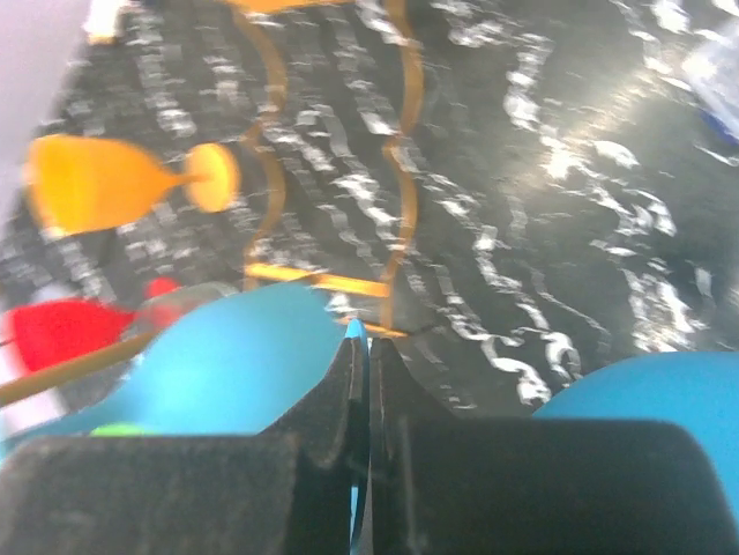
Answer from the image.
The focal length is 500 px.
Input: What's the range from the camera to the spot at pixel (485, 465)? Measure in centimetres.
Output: 3.8cm
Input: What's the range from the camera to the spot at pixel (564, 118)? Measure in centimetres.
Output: 36.5cm
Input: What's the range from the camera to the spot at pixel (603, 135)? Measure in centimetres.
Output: 35.4cm
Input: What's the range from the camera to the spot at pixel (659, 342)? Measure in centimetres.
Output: 36.0cm
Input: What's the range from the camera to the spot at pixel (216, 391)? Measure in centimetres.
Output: 22.6cm
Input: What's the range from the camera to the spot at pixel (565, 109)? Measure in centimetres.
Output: 36.4cm
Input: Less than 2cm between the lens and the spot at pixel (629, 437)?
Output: no
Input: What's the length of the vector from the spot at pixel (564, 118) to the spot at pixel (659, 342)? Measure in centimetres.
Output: 17.8cm
